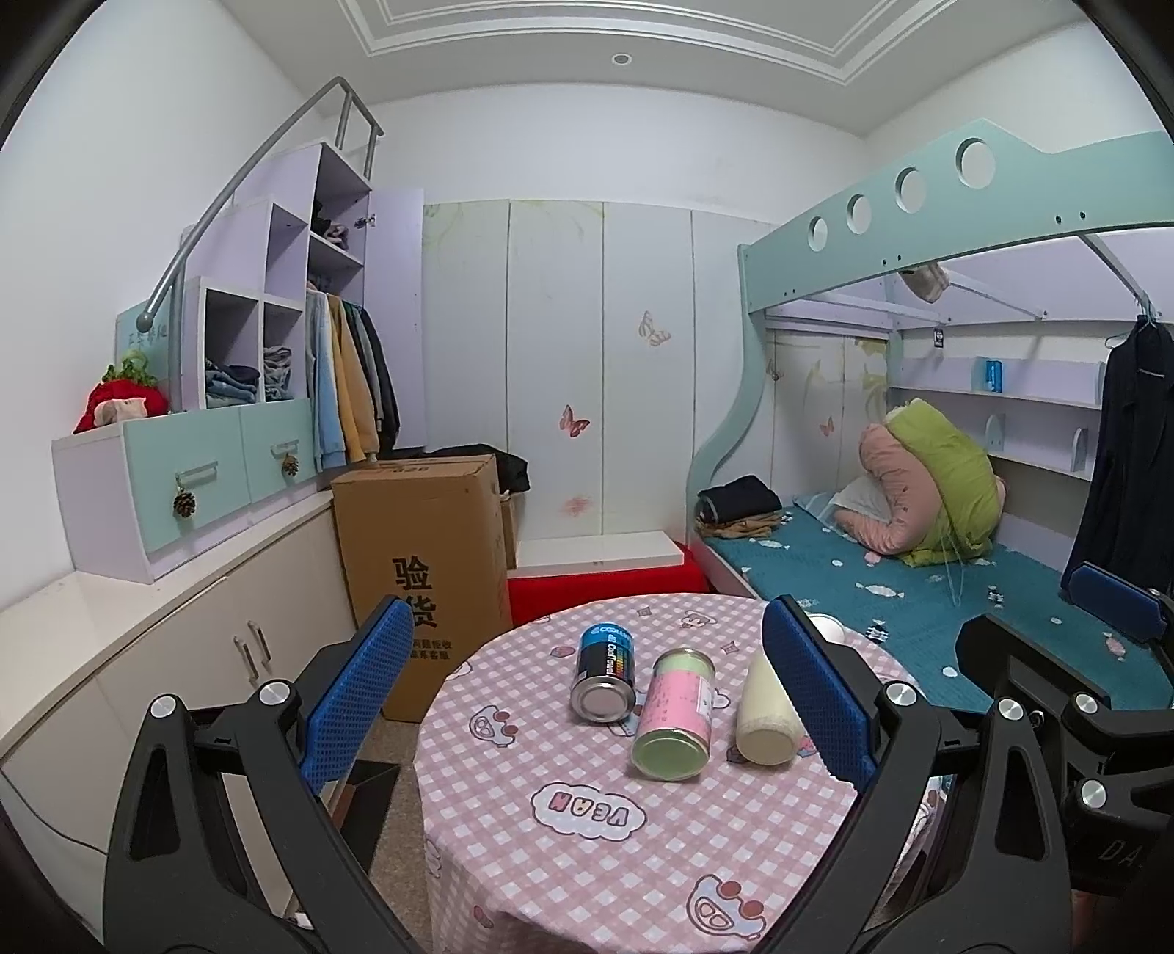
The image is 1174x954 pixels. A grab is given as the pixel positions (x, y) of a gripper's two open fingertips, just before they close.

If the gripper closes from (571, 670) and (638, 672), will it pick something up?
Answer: Yes

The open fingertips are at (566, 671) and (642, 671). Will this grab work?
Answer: Yes

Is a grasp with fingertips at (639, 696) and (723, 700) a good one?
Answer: Yes

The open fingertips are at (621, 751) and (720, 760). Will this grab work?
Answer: No

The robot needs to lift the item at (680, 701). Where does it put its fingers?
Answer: [[635, 705], [723, 711]]

